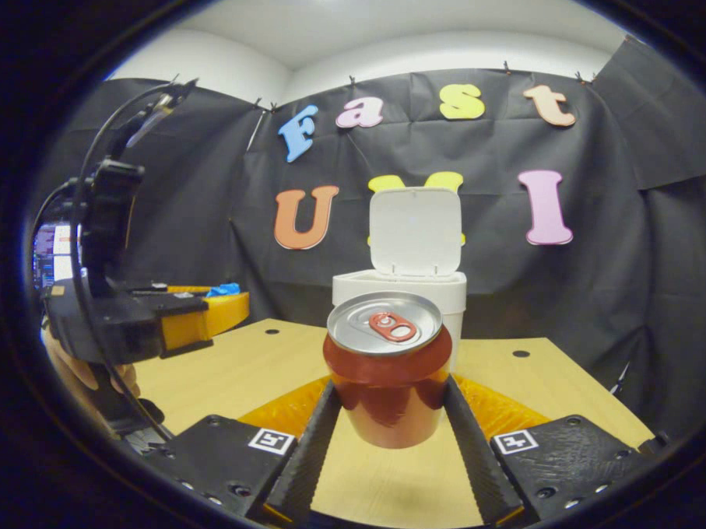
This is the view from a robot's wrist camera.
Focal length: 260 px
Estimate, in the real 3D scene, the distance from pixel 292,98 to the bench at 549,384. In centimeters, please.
Around 192.2 centimeters, point to point.
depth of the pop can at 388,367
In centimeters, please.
I'd estimate 8.7 centimeters.
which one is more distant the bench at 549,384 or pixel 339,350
I think the bench at 549,384.
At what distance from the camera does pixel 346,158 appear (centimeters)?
It's 98.3 centimeters away.
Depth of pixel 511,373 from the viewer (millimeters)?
It's about 466 millimeters away.
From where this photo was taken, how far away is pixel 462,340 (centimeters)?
74.5 centimeters from the camera.
